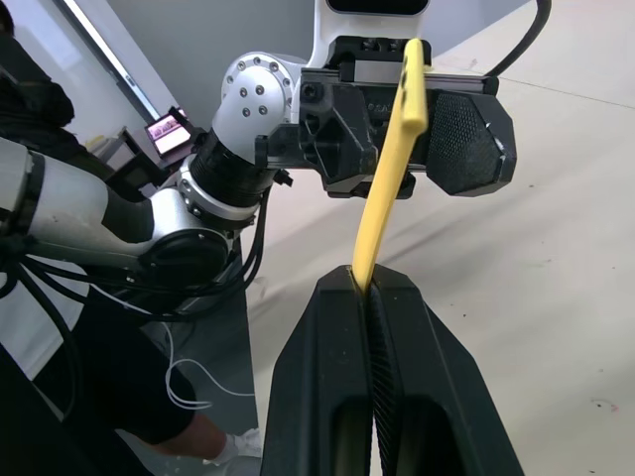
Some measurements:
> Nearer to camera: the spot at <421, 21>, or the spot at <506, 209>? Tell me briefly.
The spot at <421, 21> is closer to the camera.
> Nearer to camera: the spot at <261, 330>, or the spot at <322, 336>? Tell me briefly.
The spot at <322, 336> is closer to the camera.
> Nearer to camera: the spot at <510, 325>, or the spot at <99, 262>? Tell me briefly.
The spot at <510, 325> is closer to the camera.
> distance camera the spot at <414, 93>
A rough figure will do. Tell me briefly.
Estimated at 7cm.
